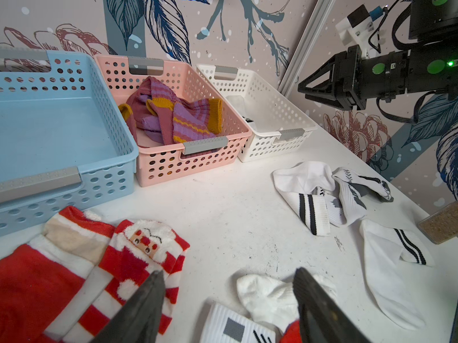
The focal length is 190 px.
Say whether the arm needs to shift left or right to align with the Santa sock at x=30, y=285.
left
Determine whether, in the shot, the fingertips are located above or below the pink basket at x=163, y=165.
below
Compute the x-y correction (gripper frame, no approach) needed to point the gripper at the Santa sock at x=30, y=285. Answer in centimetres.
left 19.0, down 9.2
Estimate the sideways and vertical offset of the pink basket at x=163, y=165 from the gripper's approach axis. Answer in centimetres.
left 9.5, down 4.2
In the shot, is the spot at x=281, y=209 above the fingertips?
yes
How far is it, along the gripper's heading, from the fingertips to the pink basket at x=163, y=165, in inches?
7.9
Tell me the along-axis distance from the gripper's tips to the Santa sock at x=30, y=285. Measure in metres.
0.056
